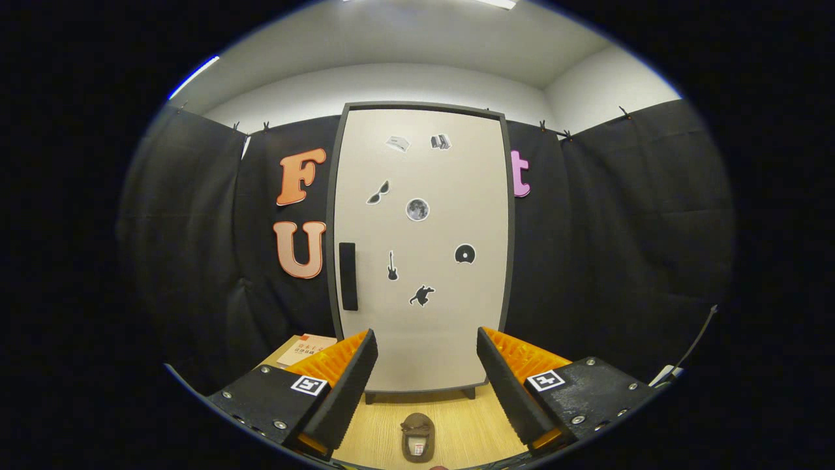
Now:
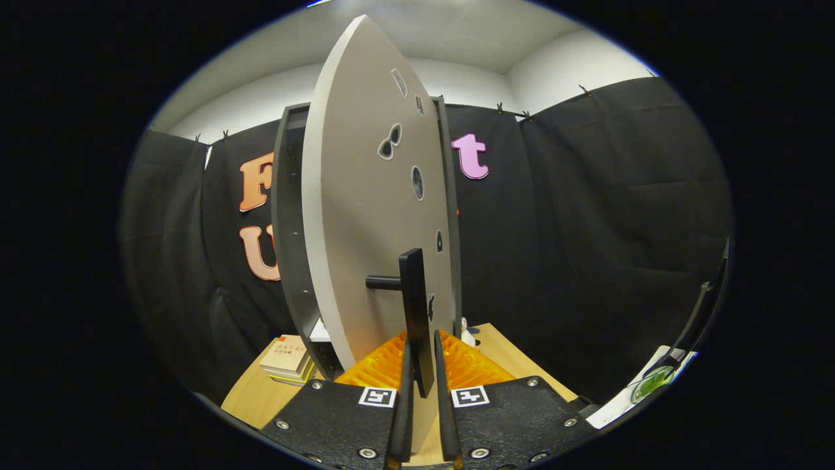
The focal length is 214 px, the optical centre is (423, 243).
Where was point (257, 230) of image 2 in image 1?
[292, 225]
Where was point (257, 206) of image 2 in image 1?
[295, 202]
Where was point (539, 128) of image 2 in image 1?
[579, 149]
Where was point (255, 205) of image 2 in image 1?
[293, 200]
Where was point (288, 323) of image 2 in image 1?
[311, 323]
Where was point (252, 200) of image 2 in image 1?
[291, 195]
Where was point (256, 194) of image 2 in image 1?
[295, 190]
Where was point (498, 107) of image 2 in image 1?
[541, 125]
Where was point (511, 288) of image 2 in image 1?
[537, 305]
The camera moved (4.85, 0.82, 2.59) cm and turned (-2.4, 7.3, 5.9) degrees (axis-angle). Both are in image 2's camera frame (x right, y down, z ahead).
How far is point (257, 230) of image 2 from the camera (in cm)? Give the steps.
Match in image 1: (292, 225)
Lens distortion: too large to triangulate
Depth ≈ 75.7 cm
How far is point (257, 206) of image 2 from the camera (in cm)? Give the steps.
Match in image 1: (295, 202)
Lens distortion: too large to triangulate
Depth ≈ 74.2 cm
